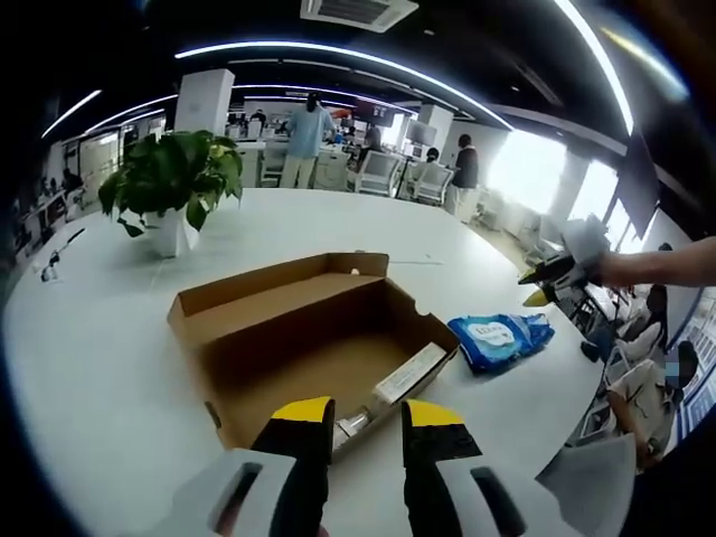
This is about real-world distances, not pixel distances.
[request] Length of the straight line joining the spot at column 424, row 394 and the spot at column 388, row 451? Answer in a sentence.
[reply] The straight-line distance between the spot at column 424, row 394 and the spot at column 388, row 451 is 0.105 m.
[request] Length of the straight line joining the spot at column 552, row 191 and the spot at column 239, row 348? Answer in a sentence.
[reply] The straight-line distance between the spot at column 552, row 191 and the spot at column 239, row 348 is 4.767 m.
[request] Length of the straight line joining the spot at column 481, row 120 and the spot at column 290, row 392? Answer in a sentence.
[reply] The straight-line distance between the spot at column 481, row 120 and the spot at column 290, row 392 is 6.152 m.
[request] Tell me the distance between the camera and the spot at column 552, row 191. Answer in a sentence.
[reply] The camera sees the spot at column 552, row 191 at a depth of 2.985 m.
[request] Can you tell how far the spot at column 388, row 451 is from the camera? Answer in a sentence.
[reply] Along the camera's viewing axis, the spot at column 388, row 451 is 0.236 m out.
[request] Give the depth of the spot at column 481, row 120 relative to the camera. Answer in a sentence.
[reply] The depth of the spot at column 481, row 120 is 3.945 m.
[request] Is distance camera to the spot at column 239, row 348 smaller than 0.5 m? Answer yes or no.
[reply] Yes
